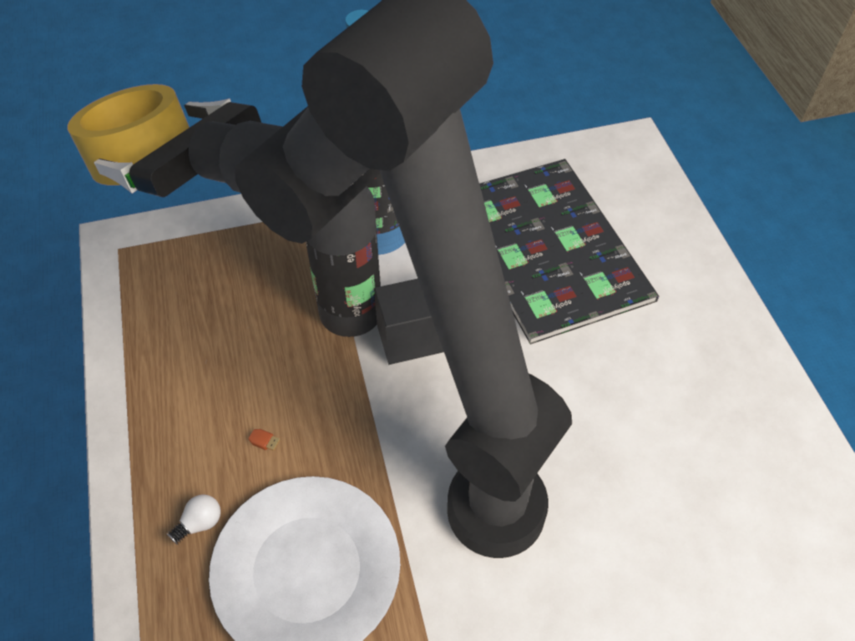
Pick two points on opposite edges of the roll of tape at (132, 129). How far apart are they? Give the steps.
Physical size ≈ 9.5 cm
Edges: (82, 156), (180, 105)
Size in pixels = sqrt((180 - 82)^2 + (156 - 105)^2) = 110 px
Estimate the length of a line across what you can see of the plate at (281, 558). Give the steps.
Physical size ≈ 18.3 cm
Edges: (211, 558), (399, 558)
Size in pixels = 399 - 211 = 188 px
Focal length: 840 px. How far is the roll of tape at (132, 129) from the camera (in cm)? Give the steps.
Depth = focal length * physical size / size in pixels = 840 * 9.5 / 110 = 72.5 cm
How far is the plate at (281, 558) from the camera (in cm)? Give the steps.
Depth = focal length * physical size / size in pixels = 840 * 18.3 / 188 = 81.8 cm
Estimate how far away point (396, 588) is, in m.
0.80
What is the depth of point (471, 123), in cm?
254.1
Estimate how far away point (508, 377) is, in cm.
63.6
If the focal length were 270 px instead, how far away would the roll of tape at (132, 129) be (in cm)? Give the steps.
Depth = focal length * physical size / size in pixels = 270 * 9.5 / 110 = 23.3 cm
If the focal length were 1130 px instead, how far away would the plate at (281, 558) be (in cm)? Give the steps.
Depth = focal length * physical size / size in pixels = 1130 * 18.3 / 188 = 110.0 cm
